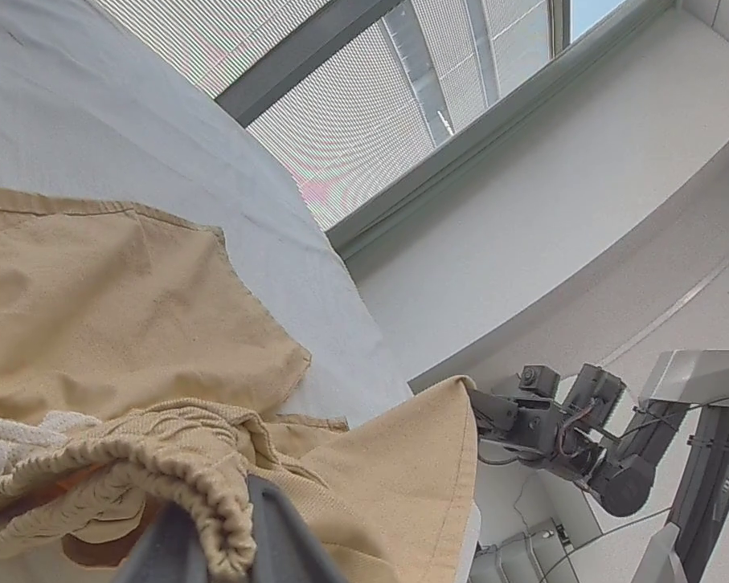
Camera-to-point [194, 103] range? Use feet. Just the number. 3.1
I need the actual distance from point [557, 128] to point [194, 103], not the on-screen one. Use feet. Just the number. 6.4
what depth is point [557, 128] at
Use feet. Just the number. 7.1
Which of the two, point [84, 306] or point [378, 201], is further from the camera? point [378, 201]
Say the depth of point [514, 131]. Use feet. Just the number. 7.3
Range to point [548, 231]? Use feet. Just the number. 7.0
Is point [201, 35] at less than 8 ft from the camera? Yes
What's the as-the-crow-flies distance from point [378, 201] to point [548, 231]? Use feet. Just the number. 2.9
